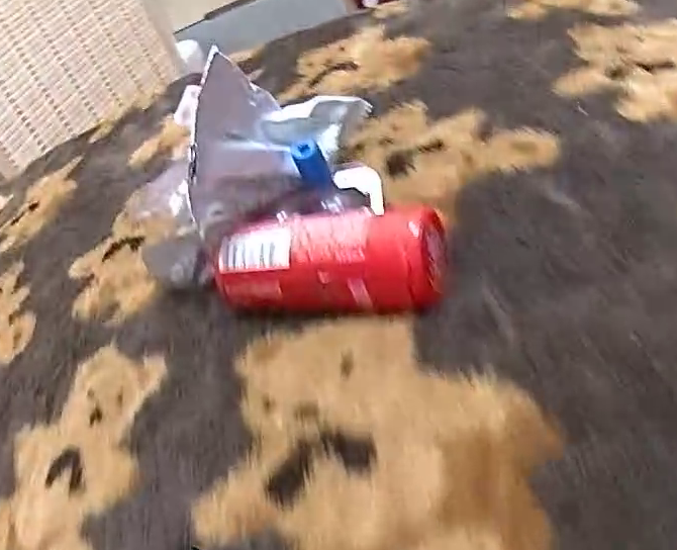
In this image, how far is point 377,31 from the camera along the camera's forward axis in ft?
1.516

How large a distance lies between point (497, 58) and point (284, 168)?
172mm

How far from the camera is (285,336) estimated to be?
0.240 metres

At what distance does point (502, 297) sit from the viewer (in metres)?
0.207

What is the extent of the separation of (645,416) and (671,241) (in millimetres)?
73

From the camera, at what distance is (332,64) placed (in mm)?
439

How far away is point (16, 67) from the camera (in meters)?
0.852

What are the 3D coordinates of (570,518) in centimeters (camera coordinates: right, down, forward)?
(5.8, 6.1, 14.2)

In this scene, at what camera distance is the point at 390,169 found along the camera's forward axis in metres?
0.297

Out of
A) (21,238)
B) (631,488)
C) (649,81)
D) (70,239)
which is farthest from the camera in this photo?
(21,238)

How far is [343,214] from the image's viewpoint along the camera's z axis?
0.230 m

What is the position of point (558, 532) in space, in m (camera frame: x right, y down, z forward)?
(0.054, 0.065, 0.140)

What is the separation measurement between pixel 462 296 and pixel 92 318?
0.206 m

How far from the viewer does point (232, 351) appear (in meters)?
0.246

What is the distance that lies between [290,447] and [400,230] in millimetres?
81

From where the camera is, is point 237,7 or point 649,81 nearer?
point 649,81

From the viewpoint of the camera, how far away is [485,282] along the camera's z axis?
0.216 metres

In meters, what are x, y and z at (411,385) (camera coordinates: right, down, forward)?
(0.023, 0.035, 0.196)

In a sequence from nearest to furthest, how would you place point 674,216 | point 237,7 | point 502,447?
point 502,447 → point 674,216 → point 237,7

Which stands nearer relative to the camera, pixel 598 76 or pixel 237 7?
pixel 598 76

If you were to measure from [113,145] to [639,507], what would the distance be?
1.677 ft

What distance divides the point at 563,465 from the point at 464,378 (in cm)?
4.6

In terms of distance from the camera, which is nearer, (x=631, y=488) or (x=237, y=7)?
(x=631, y=488)
